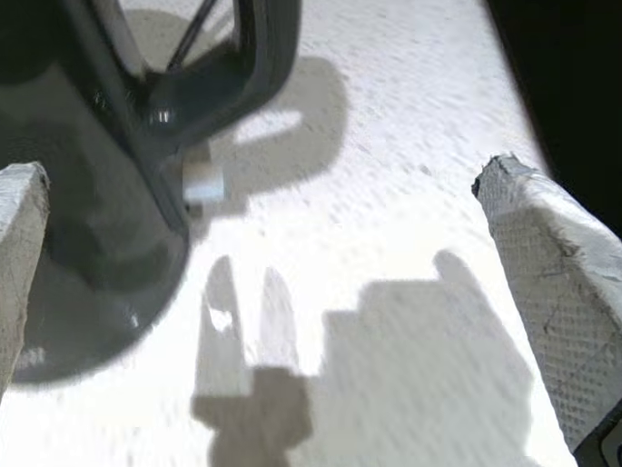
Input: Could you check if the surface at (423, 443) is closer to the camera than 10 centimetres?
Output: No
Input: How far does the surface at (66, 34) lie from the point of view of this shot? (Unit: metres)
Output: 0.145 metres
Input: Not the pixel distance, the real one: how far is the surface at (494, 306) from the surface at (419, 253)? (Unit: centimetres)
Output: 3.9 centimetres
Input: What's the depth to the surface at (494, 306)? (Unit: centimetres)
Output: 27.4 centimetres
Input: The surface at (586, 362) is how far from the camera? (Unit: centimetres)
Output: 9.7 centimetres
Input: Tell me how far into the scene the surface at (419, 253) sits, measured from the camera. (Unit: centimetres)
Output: 28.6 centimetres
